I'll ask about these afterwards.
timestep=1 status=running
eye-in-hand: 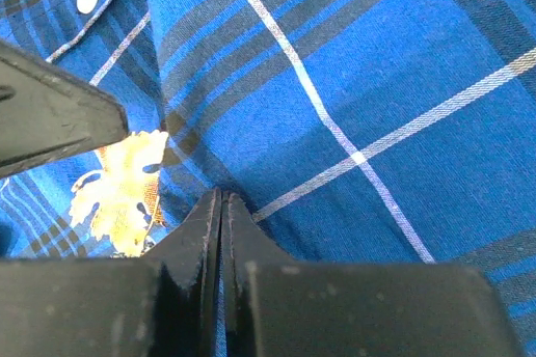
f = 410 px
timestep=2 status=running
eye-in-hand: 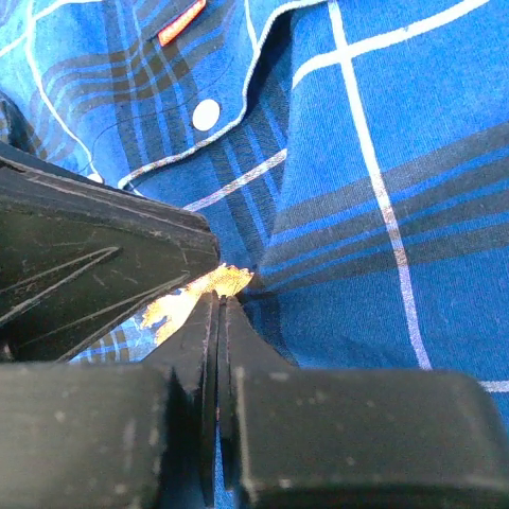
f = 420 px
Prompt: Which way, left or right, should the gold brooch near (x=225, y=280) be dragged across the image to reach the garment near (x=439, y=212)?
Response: right

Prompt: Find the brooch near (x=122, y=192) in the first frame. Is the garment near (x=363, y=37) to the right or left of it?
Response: right

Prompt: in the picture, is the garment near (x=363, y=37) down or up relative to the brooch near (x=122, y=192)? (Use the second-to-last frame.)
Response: up

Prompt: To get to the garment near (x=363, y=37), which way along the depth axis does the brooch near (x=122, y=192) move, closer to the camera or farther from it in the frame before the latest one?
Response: closer

